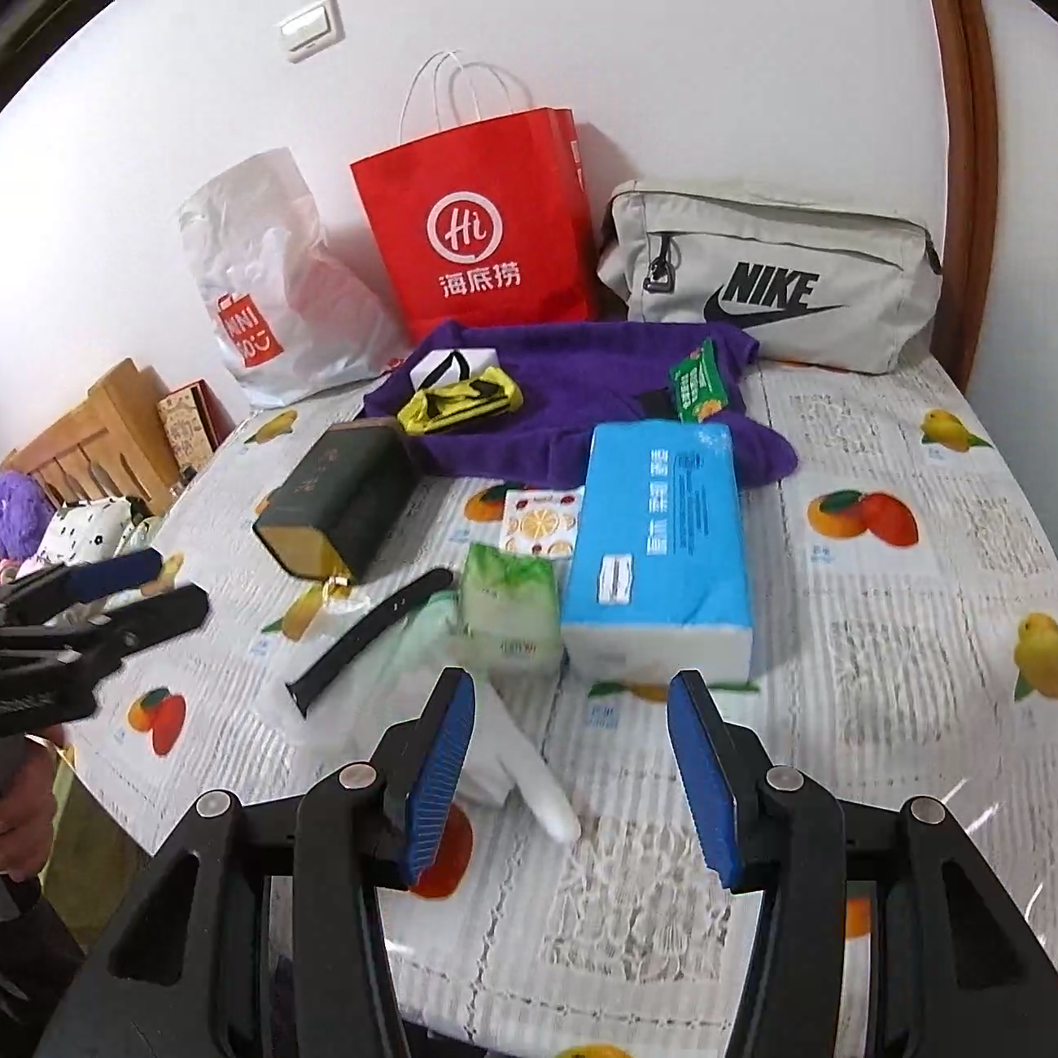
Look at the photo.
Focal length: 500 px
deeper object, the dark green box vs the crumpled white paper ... the dark green box
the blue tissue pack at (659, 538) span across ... 8 cm
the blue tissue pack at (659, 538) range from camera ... 24 cm
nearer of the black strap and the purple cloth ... the black strap
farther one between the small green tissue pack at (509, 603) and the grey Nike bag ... the grey Nike bag
